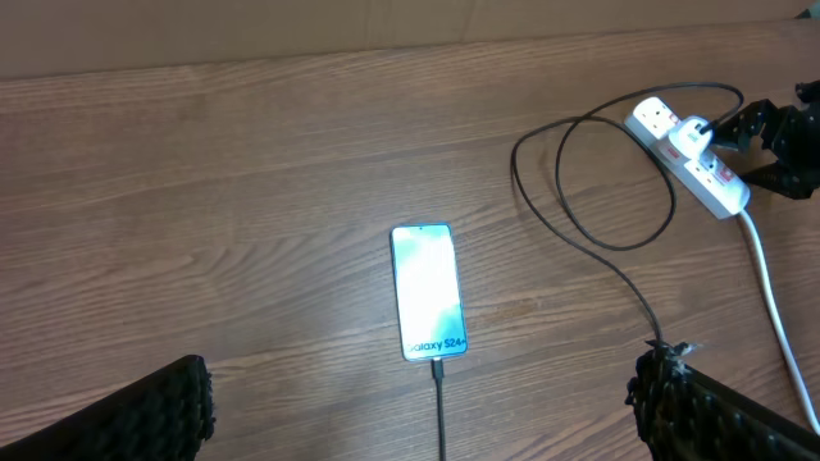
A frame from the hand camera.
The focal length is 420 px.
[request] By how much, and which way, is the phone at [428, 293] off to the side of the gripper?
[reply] It comes to 0.8 inches to the right.
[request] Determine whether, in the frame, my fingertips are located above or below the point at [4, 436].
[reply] The fingertips appear above the point at [4, 436] in the frame.
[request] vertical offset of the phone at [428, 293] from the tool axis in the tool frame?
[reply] You'd move 8.3 inches down.
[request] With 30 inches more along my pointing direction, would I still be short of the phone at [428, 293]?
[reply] Nope.
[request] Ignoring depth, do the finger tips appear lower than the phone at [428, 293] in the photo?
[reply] Yep.
